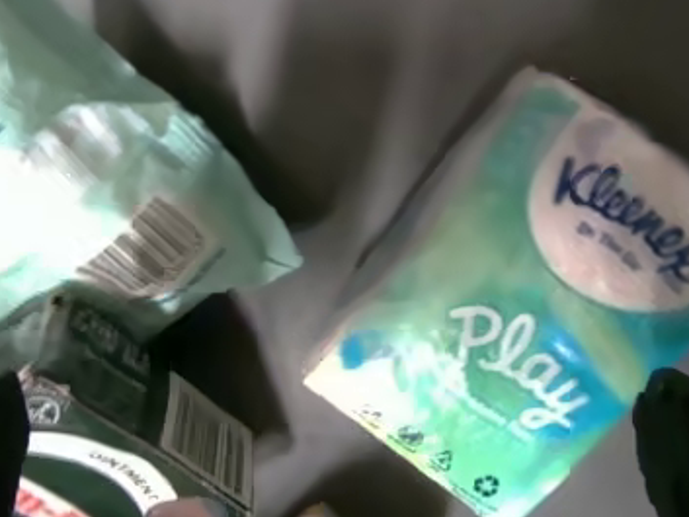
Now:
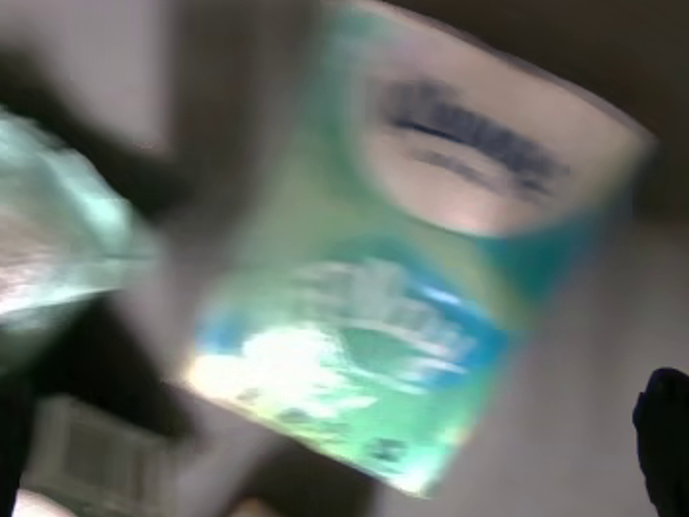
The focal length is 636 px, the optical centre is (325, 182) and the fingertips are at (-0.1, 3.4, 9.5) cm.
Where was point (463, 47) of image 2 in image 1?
[635, 136]
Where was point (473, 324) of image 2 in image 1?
[591, 384]
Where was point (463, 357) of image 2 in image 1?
[574, 413]
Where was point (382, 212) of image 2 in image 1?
[534, 270]
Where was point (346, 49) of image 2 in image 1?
[536, 121]
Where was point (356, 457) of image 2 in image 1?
[451, 486]
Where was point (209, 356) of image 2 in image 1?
[337, 367]
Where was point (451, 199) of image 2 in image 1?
[598, 271]
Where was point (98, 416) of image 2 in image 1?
[204, 399]
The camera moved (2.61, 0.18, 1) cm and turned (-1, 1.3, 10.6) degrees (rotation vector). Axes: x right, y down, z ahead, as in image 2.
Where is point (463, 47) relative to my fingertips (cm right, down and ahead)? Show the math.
Same point in image 1: (635, 136)
Lens distortion: small
Without the rotation = (635, 136) rotated by (1, -1.3, -10.6) degrees = (603, 71)
Parallax in x = 603 - 463 = 140 px
Pixels from centre = 603 - 325 = 278 px
Depth = (focal length * move right - pixels from centre * move ahead) / parallax = (636 * 2.61 - 278 * 1) / 140 = (1659.96 - 278) / 140 = 1381.96 / 140 = 9.9 cm
Right of the camera = (x - centre x) * depth / focal length = (463 - 325) * 9.9 / 636 = 2.1 cm
Down from the camera = (y - centre y) * depth / focal length = (47 - 182) * 9.9 / 636 = -2.1 cm
Offset = (right, down, depth) - fingertips = (2.1, -2.1, 9.9) - (-0.1, 3.4, 9.5) = (2.2, -5.5, 0.4) cm
Between the fingers? no
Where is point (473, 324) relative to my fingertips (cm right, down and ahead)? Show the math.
Same point in image 1: (591, 384)
Lens distortion: small
Without the rotation = (591, 384) rotated by (1, -1.3, -10.6) degrees = (604, 320)
Parallax in x = 604 - 473 = 131 px
Pixels from centre = 604 - 325 = 279 px
Depth = (focal length * move right - pixels from centre * move ahead) / parallax = (636 * 2.61 - 279 * 1) / 131 = (1659.96 - 279) / 131 = 1380.96 / 131 = 10.5 cm
Right of the camera = (x - centre x) * depth / focal length = (473 - 325) * 10.5 / 636 = 2.4 cm
Down from the camera = (y - centre y) * depth / focal length = (324 - 182) * 10.5 / 636 = 2.3 cm
Offset = (right, down, depth) - fingertips = (2.4, 2.3, 10.5) - (-0.1, 3.4, 9.5) = (2.5, -1.1, 1.0) cm
Between the fingers? maybe
